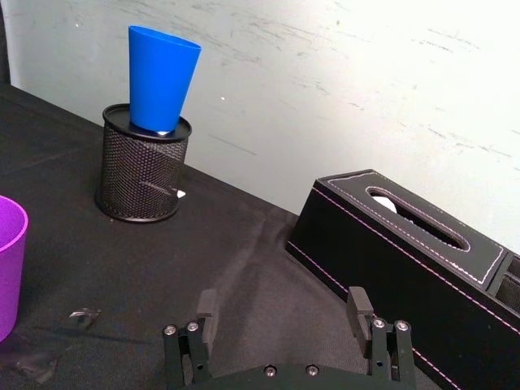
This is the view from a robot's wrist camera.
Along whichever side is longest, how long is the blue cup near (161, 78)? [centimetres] 9.5 cm
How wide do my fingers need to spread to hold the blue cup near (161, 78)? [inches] 2.0 in
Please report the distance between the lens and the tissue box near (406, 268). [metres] 0.277 m
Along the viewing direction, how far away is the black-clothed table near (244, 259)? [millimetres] 332 mm
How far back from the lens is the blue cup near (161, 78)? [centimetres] 27.1 cm
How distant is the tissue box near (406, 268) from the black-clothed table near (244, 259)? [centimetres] 15.4 cm
